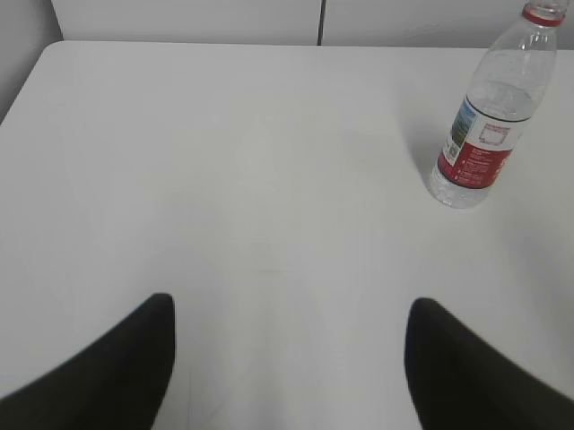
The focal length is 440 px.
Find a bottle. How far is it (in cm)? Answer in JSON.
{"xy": [483, 113], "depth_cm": 39.1}
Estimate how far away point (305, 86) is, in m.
0.63
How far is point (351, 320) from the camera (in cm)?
38.1
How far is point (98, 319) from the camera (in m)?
0.37
